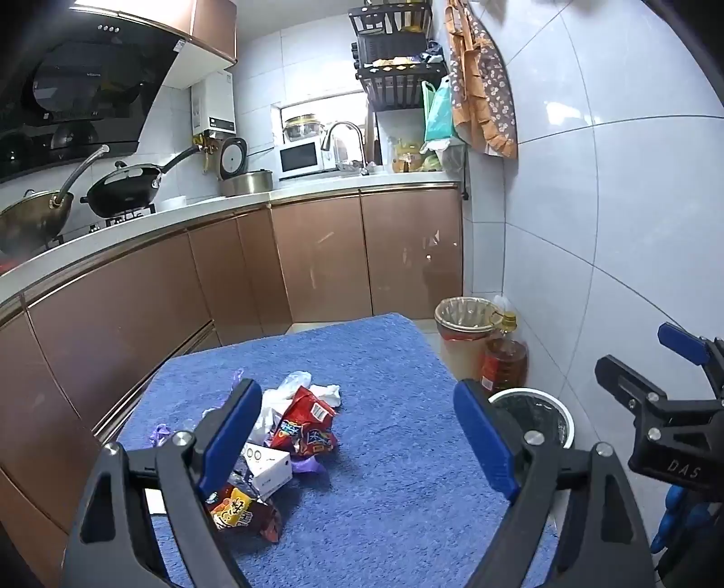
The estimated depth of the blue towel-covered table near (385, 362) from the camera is 0.473 m.
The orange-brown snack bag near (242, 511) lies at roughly 0.175 m from the camera.
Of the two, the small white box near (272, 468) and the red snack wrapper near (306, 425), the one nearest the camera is the small white box.
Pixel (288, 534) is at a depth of 0.204 m.
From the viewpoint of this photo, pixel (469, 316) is 1.103 m away.
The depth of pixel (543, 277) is 0.690 m.
